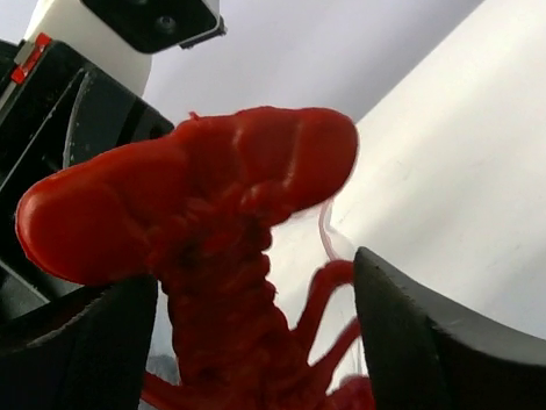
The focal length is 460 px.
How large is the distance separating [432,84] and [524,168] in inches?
8.72

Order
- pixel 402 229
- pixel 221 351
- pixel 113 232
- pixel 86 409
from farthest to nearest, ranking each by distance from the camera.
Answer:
pixel 402 229, pixel 221 351, pixel 113 232, pixel 86 409

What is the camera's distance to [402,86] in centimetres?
70.6

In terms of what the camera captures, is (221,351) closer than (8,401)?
No

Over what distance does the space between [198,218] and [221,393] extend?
0.06 meters

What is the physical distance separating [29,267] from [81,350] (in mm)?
94

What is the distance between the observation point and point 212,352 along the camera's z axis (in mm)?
135

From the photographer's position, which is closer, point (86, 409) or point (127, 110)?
point (86, 409)

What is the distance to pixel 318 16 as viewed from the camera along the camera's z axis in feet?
2.11

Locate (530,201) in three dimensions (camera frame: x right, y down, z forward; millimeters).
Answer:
(268, -4, 474)

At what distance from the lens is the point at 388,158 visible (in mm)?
638

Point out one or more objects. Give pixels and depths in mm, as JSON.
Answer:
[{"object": "red toy lobster", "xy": [217, 231], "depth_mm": 125}]

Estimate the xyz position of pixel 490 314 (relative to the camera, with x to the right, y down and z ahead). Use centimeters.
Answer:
(21.1, 10.6, 43.6)

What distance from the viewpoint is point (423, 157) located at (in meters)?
0.60

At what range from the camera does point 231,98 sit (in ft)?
2.17

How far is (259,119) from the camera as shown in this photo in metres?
0.12

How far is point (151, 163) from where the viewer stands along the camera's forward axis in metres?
0.12

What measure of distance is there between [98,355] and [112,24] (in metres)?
0.14
